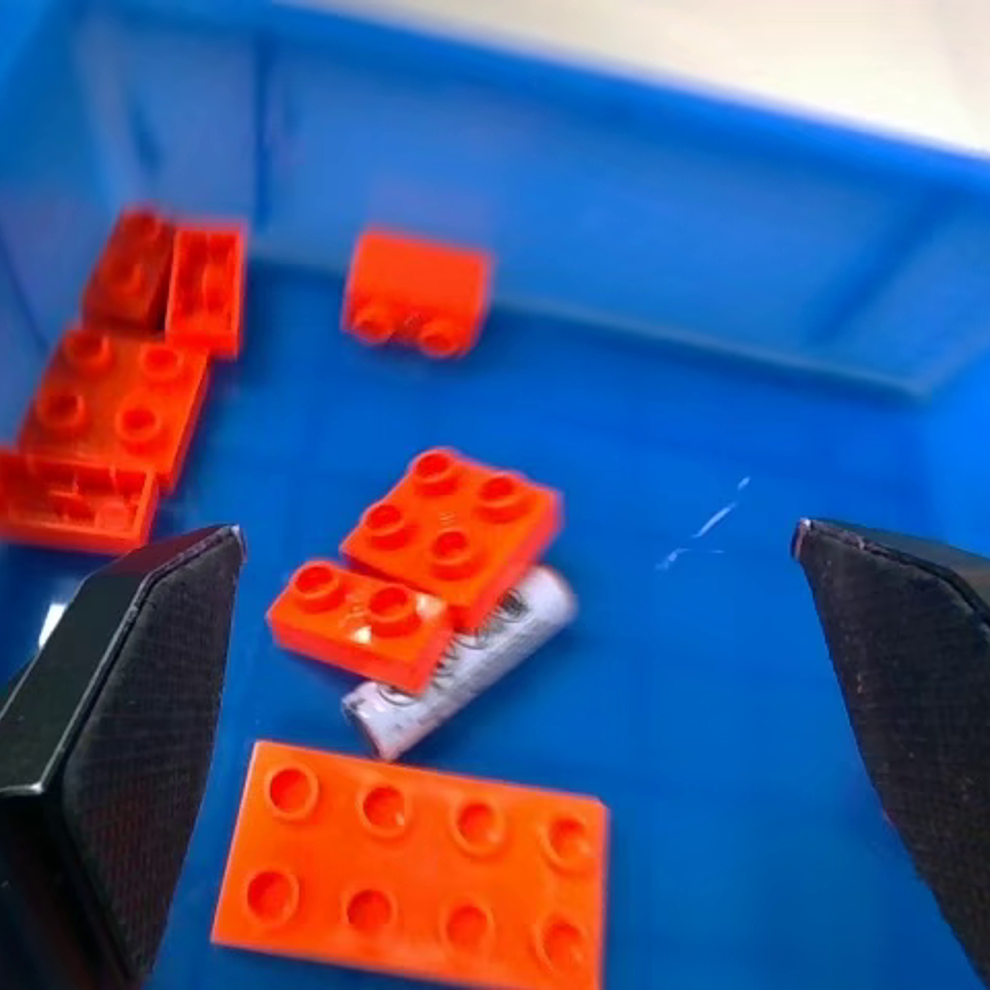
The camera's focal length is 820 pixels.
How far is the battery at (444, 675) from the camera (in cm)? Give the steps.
Actual span ≈ 5.0 cm
Edges: (364, 731), (570, 590)
Span in the image = sqrt((570 - 364)^2 + (731 - 590)^2) = 250 px
Depth = focal length * actual span / span in the image = 820 * 5.0 / 250 = 16.4 cm
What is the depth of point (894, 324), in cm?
20.3
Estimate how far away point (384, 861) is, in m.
0.132
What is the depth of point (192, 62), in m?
0.166
